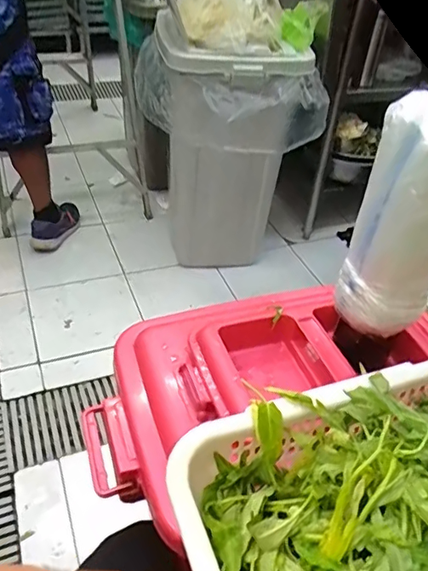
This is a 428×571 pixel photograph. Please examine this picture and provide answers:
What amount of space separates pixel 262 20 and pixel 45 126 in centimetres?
68.4

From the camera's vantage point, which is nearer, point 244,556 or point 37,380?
point 244,556

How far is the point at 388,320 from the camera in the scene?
557 mm

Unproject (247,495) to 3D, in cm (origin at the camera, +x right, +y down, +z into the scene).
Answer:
(2.7, 17.4, 42.8)

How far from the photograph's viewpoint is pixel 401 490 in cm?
37.4

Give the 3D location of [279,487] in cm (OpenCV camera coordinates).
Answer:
(5.5, 16.9, 43.3)

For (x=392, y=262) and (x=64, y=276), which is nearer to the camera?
(x=392, y=262)

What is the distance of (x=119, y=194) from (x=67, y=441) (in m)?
1.013

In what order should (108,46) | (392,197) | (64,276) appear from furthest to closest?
1. (108,46)
2. (64,276)
3. (392,197)

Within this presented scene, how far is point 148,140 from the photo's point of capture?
1.786 meters

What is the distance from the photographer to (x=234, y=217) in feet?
5.088

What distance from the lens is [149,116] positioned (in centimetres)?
154.1

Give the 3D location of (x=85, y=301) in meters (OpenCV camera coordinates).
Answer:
(-0.379, 0.046, 1.516)

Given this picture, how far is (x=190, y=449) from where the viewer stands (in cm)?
41.2

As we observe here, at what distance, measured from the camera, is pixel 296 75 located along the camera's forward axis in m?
1.270

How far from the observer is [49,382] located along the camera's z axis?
129.1cm

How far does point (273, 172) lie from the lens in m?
1.430

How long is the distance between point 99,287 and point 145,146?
568 mm

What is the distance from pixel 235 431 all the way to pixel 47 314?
3.748 feet

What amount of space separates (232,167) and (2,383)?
811mm

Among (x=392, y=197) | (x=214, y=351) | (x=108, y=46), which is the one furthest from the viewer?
(x=108, y=46)

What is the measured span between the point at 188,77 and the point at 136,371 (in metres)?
0.809
